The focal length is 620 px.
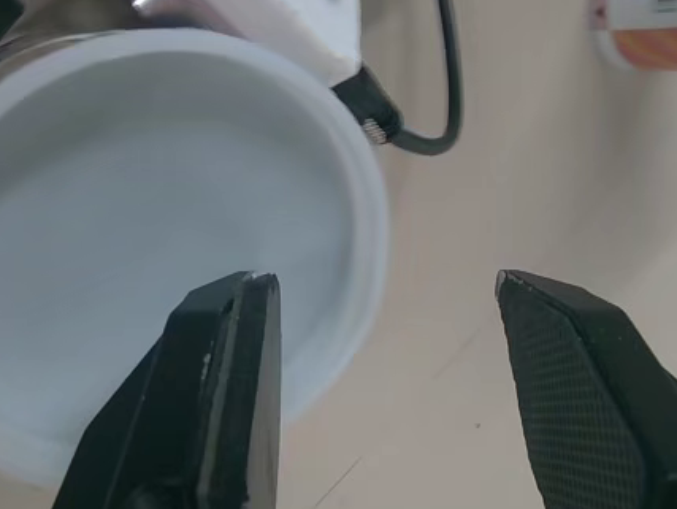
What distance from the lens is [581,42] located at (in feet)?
0.99

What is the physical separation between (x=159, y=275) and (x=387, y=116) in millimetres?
73

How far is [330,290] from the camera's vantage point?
11.2 centimetres

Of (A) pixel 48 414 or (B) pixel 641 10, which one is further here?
(B) pixel 641 10

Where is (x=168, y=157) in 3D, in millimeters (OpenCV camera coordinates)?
(-28, -16, 102)

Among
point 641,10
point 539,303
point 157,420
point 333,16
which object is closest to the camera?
point 157,420

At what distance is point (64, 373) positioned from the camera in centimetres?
9.4

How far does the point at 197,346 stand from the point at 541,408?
0.05 m

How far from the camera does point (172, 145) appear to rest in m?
0.10

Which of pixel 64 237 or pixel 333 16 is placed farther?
pixel 333 16

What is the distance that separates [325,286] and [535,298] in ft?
0.13

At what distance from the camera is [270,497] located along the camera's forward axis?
0.242 ft

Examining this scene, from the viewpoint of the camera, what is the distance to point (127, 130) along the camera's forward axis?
0.318 feet

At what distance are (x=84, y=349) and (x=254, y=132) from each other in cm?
4.4

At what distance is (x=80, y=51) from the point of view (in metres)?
0.09

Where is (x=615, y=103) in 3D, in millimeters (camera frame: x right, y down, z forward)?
(148, -80, 327)

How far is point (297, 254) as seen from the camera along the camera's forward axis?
0.11 metres

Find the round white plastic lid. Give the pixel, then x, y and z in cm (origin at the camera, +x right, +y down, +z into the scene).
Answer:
(121,244), at (-3.6, -0.2, 10.1)
